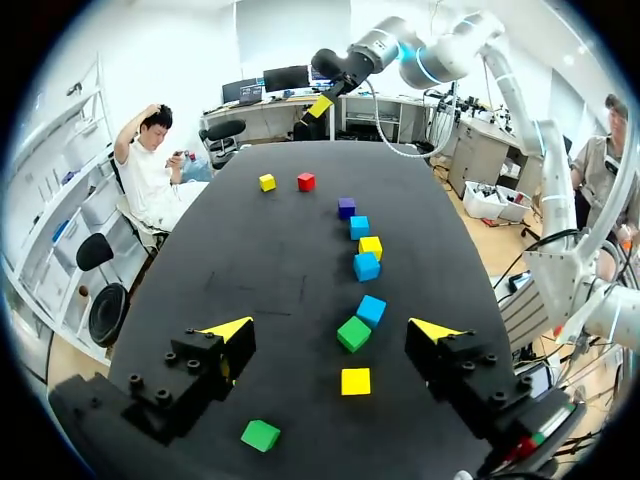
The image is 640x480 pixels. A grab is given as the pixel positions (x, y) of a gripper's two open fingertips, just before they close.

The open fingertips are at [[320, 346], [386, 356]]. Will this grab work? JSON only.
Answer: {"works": false, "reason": "slips"}

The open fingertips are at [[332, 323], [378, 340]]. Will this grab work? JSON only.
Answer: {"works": true}

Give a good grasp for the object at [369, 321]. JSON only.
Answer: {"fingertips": [[346, 316], [379, 337]]}

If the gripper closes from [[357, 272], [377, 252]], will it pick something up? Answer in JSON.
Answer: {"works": false, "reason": "too_narrow"}

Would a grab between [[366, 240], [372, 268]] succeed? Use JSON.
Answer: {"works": false, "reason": "finger_hits_object"}

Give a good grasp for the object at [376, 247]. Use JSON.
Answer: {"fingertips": [[348, 258], [385, 265]]}

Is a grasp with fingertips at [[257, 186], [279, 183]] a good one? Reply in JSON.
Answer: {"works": true}

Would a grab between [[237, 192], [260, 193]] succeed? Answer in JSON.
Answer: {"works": false, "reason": "misses"}

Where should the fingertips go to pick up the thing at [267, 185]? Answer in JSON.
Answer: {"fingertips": [[257, 185], [280, 186]]}

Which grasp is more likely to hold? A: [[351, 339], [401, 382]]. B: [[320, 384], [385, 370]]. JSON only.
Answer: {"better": "B", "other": "misses"}

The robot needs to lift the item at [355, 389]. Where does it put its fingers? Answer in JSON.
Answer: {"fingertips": [[332, 383], [375, 381]]}

